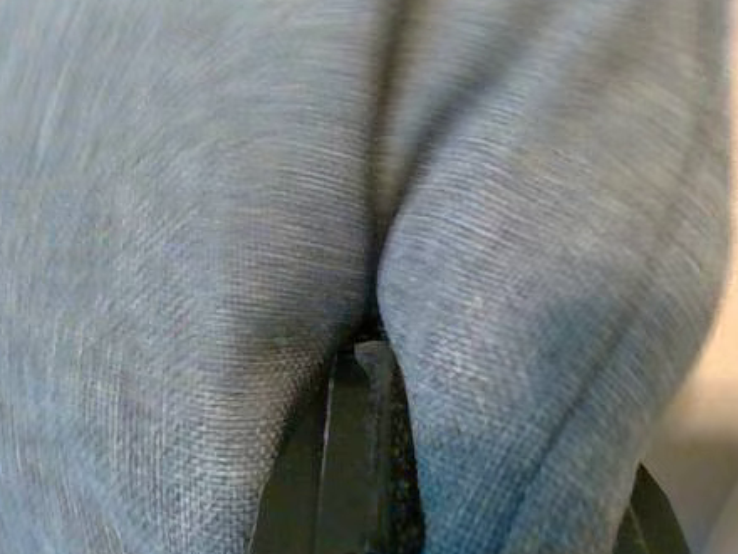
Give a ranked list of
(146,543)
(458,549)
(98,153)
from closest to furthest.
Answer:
1. (458,549)
2. (146,543)
3. (98,153)

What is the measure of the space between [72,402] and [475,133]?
65 millimetres

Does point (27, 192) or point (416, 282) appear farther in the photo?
point (27, 192)

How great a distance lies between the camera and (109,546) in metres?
0.088

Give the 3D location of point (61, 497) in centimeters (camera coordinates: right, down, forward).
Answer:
(-4.2, 3.0, 9.3)

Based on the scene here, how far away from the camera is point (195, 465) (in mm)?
82

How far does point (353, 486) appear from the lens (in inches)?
2.81

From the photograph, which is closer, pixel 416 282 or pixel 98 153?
pixel 416 282

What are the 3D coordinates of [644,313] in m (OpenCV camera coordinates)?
(0.030, 0.004, 0.074)

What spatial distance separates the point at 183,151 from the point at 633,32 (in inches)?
2.64

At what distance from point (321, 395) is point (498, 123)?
0.137 feet

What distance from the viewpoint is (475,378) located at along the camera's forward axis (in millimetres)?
69

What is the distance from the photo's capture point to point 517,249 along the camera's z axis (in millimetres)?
77

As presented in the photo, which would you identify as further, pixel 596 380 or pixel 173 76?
pixel 173 76

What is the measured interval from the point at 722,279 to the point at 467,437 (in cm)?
4.0

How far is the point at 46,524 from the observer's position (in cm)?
9.6

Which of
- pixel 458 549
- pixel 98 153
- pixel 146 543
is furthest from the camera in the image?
pixel 98 153

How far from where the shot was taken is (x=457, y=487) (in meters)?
0.066

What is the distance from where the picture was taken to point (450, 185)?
85 millimetres

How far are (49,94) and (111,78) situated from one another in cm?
1.4

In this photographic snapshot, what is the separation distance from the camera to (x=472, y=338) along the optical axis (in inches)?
2.84

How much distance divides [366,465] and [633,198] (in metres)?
0.044

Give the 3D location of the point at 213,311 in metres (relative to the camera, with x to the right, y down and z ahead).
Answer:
(-0.020, 0.004, 0.088)
